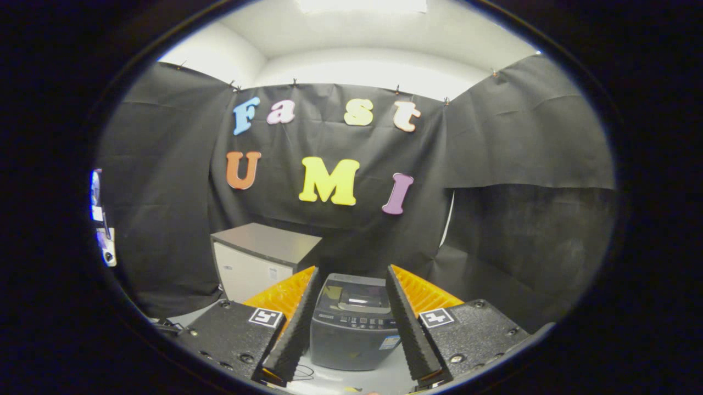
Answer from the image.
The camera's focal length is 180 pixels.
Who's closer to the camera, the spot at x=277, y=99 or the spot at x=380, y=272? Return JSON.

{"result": "spot at x=277, y=99"}

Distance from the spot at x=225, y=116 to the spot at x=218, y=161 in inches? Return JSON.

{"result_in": 15.8}

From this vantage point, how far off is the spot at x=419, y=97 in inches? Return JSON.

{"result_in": 35.6}

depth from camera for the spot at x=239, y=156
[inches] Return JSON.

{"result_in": 38.1}

